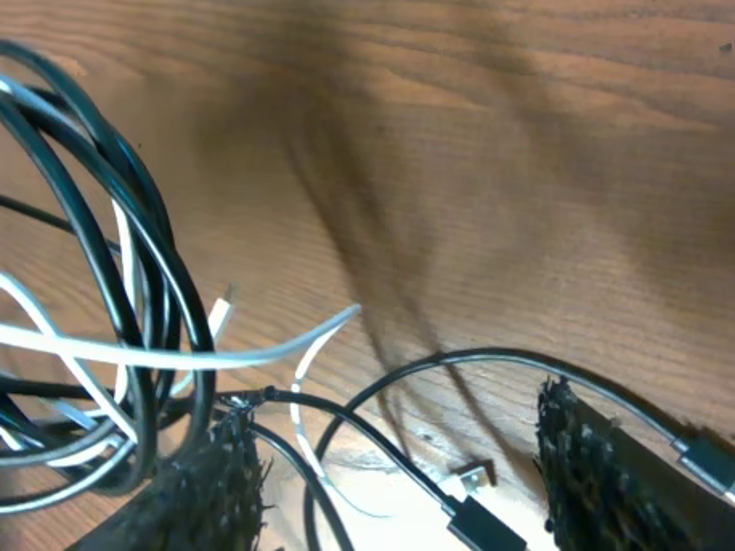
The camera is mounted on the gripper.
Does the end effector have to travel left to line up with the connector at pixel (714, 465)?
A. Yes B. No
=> B
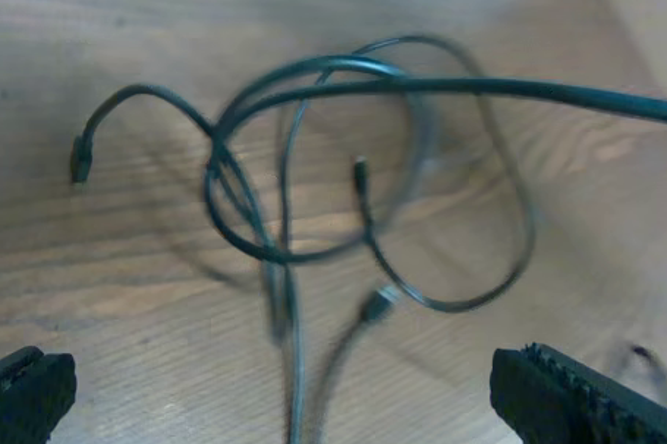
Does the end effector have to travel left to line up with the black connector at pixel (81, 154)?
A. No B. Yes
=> B
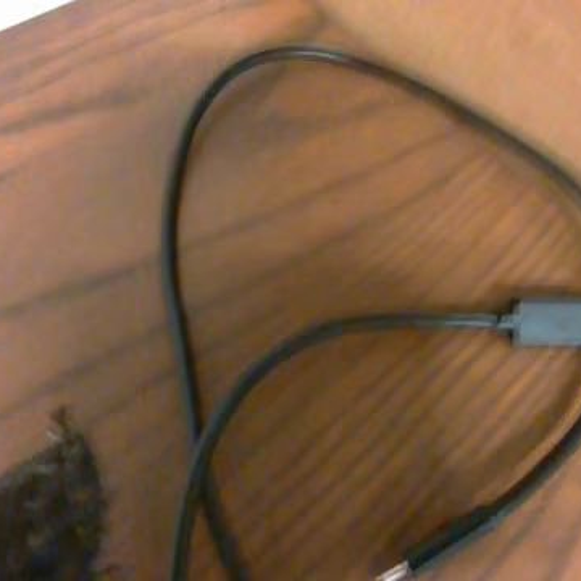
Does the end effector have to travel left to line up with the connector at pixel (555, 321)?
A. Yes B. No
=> B
